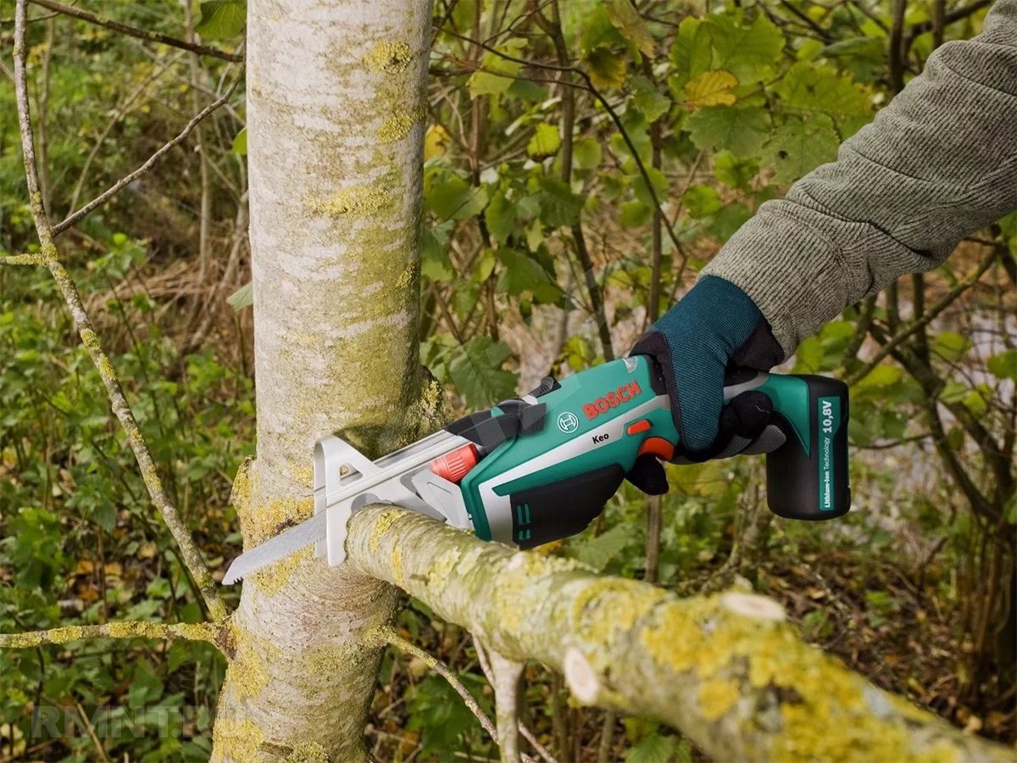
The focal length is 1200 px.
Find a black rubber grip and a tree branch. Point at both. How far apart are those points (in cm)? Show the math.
Black rubber grip: pixel (561, 505), depth ≈ 81.2 cm
Tree branch: pixel (142, 167), depth ≈ 80.4 cm
Gap in the image plane ≈ 36.3 cm
Depth gap = 81.2 − 80.4 = 0.8 cm
Distance = √(gap in the image plane² + depth gap²) = √(36.3² + 0.8²) = 36.3 cm
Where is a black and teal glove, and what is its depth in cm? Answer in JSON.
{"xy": [703, 371], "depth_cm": 88.1}
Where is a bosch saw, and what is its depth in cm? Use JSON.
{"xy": [564, 462], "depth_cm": 81.2}
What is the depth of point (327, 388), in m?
0.685
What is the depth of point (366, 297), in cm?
67.3
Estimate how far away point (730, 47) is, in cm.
101.7
